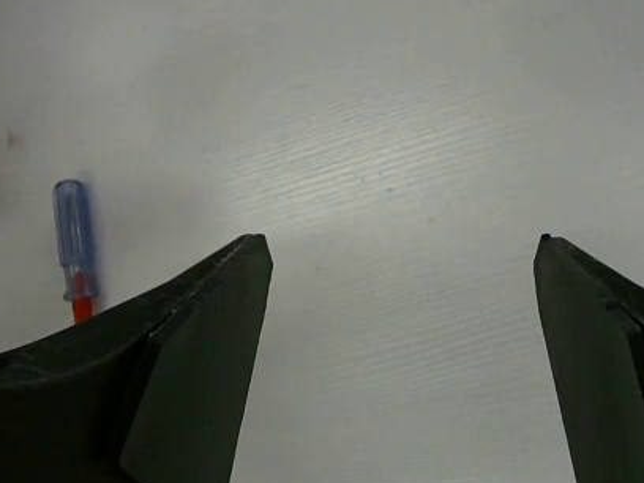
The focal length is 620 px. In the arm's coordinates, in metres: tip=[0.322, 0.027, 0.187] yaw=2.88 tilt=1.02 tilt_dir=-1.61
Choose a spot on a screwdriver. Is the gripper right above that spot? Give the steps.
Screwdriver: at (76, 247)
Spot straight below the gripper: (525, 242)
Offset right in the image ≈ -0.294 m
Offset up in the image ≈ -0.002 m
Image right, in the arm's axes = (cos(yaw), sin(yaw)) = (cos(2.88), sin(2.88)) = (-0.966, 0.259)
Image up, in the arm's axes = (-sin(yaw), cos(yaw)) = (-0.259, -0.966)
Move = offset right × image right + offset up × image up = -0.294 × (-0.966, 0.259) + (-0.002) × (-0.259, -0.966) = (0.285, -0.074) m
Goal = tip + move = (0.322, 0.027) + (0.285, -0.074) = (0.607, -0.047) m
Distance to move = √(0.285² + (-0.074)²) = 0.294 m
Lined up (within 0.02 m)? 0.294 ≥ 0.02, so no
